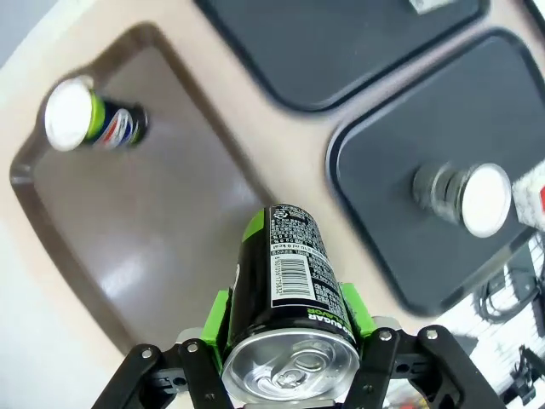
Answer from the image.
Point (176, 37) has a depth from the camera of 0.30m.
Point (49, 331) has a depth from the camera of 0.38m.
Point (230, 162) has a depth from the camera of 0.32m.
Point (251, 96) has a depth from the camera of 0.31m.
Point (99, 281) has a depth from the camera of 0.35m.
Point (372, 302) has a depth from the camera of 0.35m.
